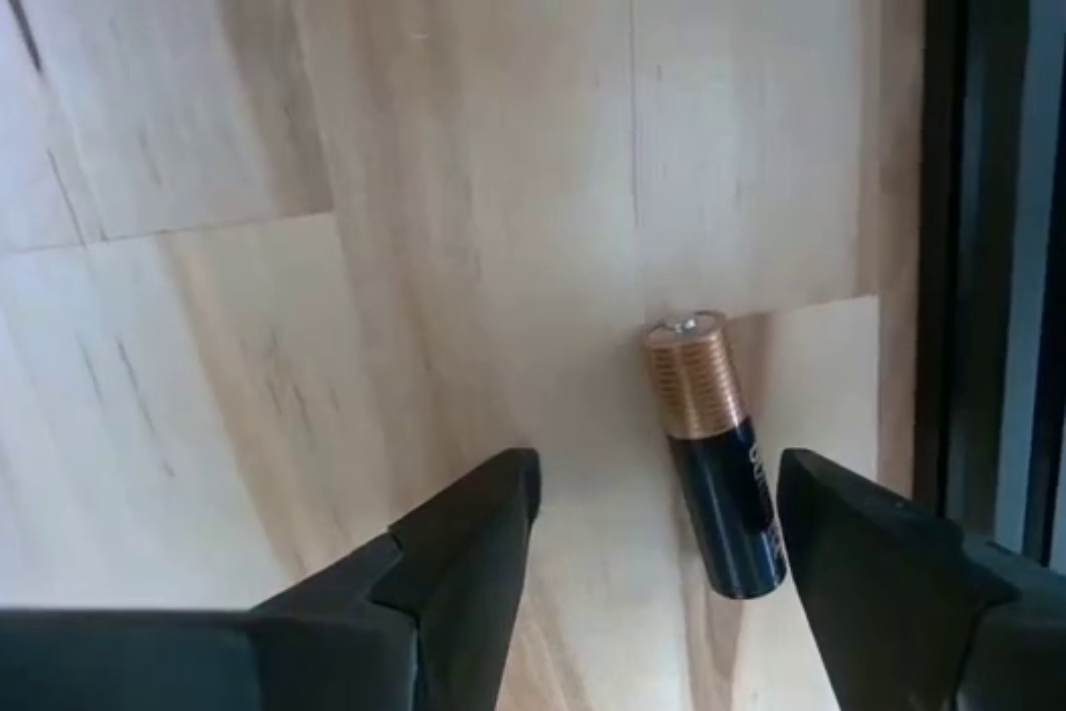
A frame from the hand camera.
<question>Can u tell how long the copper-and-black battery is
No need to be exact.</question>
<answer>roughly 49 millimetres</answer>
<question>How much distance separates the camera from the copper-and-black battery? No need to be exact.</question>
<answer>roughly 103 millimetres</answer>
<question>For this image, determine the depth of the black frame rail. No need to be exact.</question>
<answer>roughly 114 millimetres</answer>
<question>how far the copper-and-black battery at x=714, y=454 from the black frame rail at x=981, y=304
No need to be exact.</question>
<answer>roughly 56 millimetres</answer>
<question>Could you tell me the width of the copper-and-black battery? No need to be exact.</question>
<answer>roughly 13 millimetres</answer>
